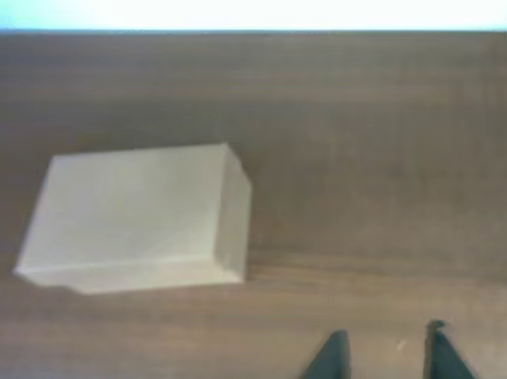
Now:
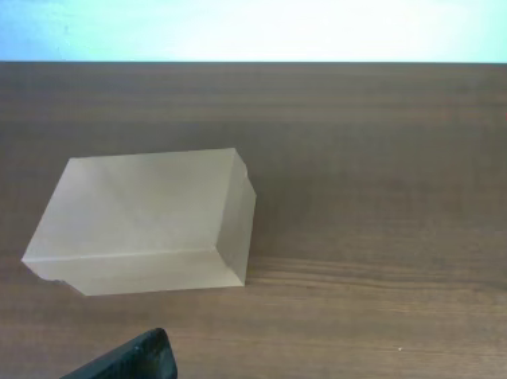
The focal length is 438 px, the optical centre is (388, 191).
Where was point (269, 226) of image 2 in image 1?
[266, 218]
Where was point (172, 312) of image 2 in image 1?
[174, 310]
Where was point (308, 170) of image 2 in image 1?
[304, 156]
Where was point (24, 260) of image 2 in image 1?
[21, 270]
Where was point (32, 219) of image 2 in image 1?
[24, 213]
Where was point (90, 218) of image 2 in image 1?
[82, 225]
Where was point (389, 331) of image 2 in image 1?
[389, 328]
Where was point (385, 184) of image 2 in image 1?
[384, 172]
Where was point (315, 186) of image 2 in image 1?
[312, 174]
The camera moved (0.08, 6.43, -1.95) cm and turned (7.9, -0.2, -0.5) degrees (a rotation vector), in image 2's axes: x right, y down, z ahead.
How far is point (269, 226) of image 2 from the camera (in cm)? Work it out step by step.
Match in image 1: (266, 218)
Lens distortion: small
Corrected for the turn = (266, 218) rotated by (-7.9, 0.2, 0.5) degrees = (265, 278)
Shift in y = 278 − 226 = 52 px
Pixels from centre = 278 − 191 = 87 px
Depth = (focal length × move down − pixels from centre × move ahead) / shift = (438 × 6.43 − 87 × (-1.95)) / 52 = (2816.34 − (-169.65)) / 52 = 2985.99 / 52 = 57.4 cm
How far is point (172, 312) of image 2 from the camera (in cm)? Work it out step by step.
Match in image 1: (174, 310)
Lens distortion: small
Corrected for the turn = (174, 310) rotated by (-7.9, 0.2, 0.5) degrees = (164, 376)
Shift in y = 376 − 312 = 64 px
Pixels from centre = 376 − 191 = 185 px
Depth = (focal length × move down − pixels from centre × move ahead) / shift = (438 × 6.43 − 185 × (-1.95)) / 64 = (2816.34 − (-360.75)) / 64 = 3177.09 / 64 = 49.6 cm
